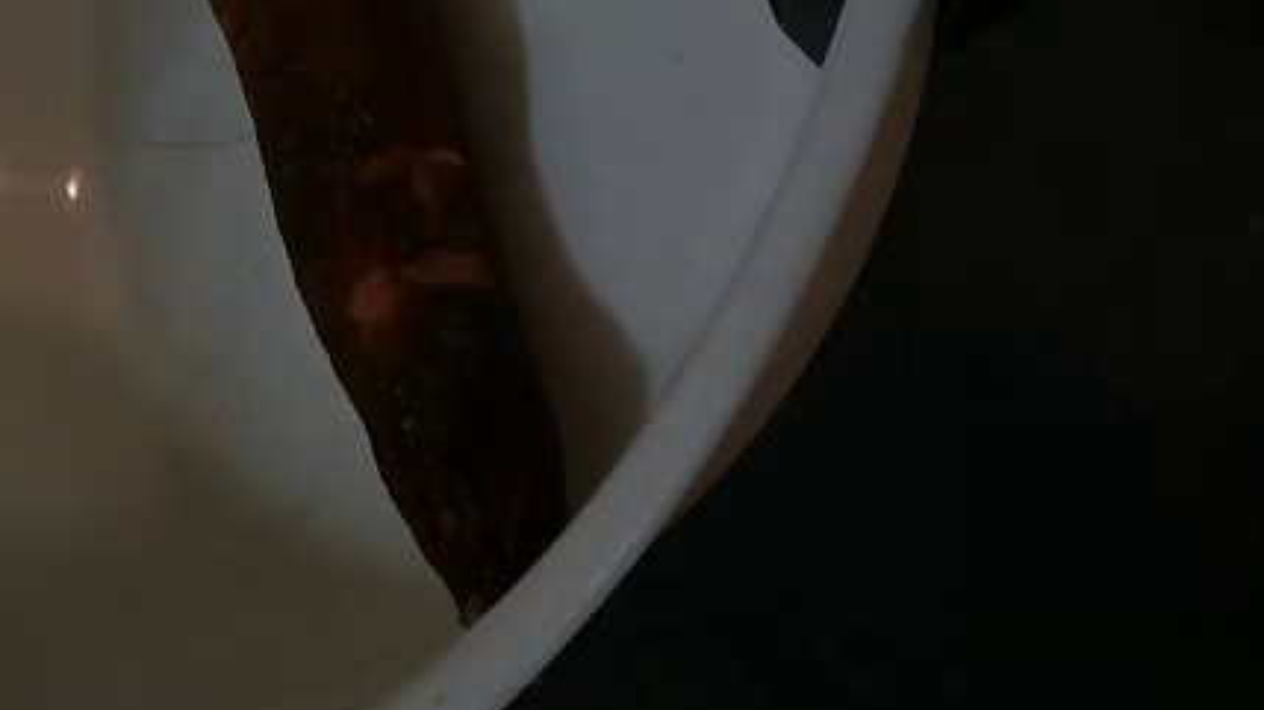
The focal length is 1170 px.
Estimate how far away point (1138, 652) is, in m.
0.38
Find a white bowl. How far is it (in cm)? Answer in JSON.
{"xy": [16, 455], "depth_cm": 14.8}
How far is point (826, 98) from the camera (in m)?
0.07
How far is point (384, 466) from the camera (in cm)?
11.4
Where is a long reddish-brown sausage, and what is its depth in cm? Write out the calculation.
Location: (369, 192)
Edge pixels: (270, 185), (465, 128)
Span in the image = √((465 - 270)² + (185 - 128)²) = 203 px
Actual span ≈ 2.1 cm
Depth = focal length × actual span / span in the image = 1170 × 2.1 / 203 = 12.1 cm
